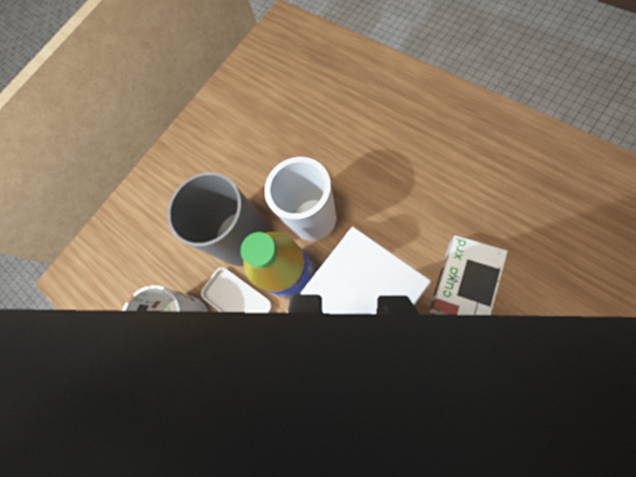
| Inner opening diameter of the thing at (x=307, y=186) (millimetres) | 59 |
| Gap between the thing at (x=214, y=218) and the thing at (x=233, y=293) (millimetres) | 8 |
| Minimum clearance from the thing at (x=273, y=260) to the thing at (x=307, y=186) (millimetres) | 16 |
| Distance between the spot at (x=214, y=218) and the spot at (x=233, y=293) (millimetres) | 100 |
